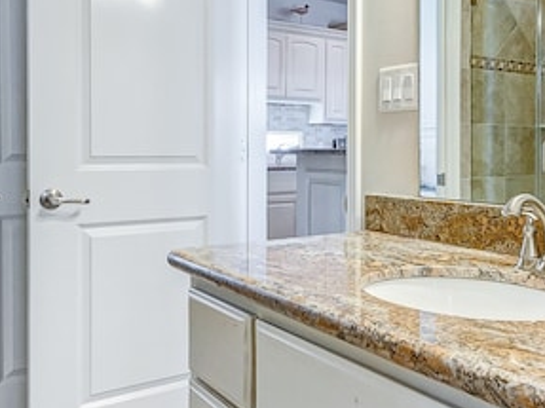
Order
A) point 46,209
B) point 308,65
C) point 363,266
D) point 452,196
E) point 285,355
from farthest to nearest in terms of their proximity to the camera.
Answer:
point 308,65, point 46,209, point 452,196, point 363,266, point 285,355

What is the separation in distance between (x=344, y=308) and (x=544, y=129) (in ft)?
2.26

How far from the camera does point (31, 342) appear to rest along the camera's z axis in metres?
2.04

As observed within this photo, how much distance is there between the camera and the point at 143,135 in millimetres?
2129

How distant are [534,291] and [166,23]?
1.59 meters

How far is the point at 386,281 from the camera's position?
108 cm

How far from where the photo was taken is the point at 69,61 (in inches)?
78.8

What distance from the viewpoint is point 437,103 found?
1.48 meters

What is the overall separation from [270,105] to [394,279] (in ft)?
14.6

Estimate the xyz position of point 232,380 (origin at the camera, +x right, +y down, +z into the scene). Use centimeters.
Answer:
(-6, 31, 115)

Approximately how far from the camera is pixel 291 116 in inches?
220

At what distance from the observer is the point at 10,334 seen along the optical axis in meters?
2.37

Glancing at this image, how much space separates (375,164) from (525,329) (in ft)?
3.30

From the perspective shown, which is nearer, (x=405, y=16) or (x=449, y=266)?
(x=449, y=266)

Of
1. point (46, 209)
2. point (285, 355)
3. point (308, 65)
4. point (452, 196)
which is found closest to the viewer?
point (285, 355)

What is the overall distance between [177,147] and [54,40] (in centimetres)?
50

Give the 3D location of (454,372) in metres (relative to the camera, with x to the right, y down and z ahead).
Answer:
(0.19, 0.17, 0.62)

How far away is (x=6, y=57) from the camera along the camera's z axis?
7.42 ft

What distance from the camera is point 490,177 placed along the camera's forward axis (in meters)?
1.35

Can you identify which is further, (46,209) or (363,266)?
(46,209)

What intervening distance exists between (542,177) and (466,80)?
31 centimetres

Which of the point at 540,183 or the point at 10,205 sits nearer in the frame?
the point at 540,183

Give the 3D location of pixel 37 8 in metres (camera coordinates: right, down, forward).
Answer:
(-0.69, -0.59, 1.95)
